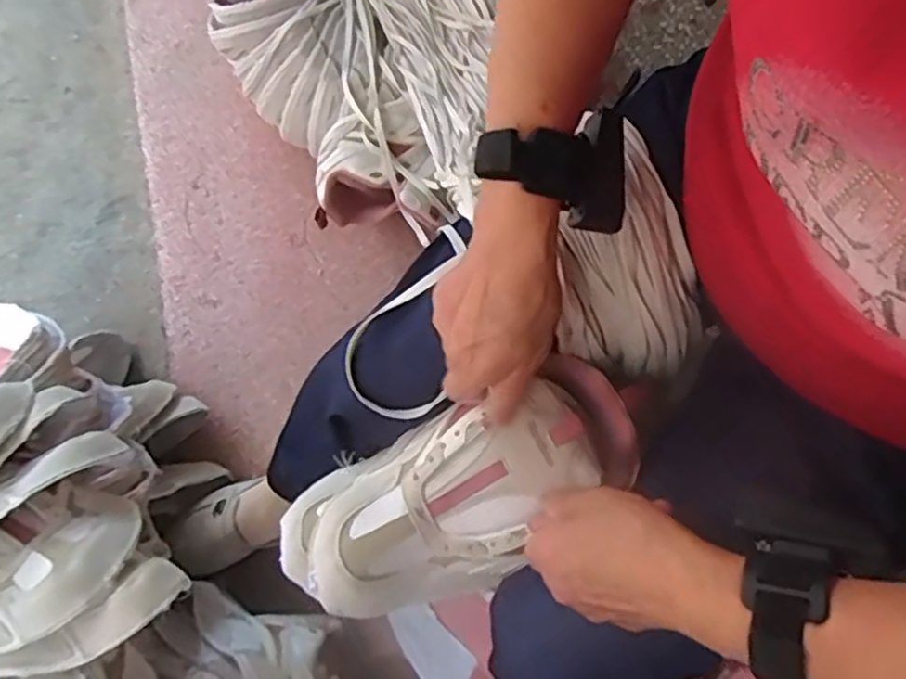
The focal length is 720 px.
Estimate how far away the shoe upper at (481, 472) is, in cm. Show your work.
Opposite edges: (287, 577), (618, 392)
Real size ≈ 25.6 cm
Apparent size = √((618 - 287)² + (577 - 392)²) = 379 px
Depth = focal length · real size / apparent size = 720 · 25.6 / 379 = 48.6 cm
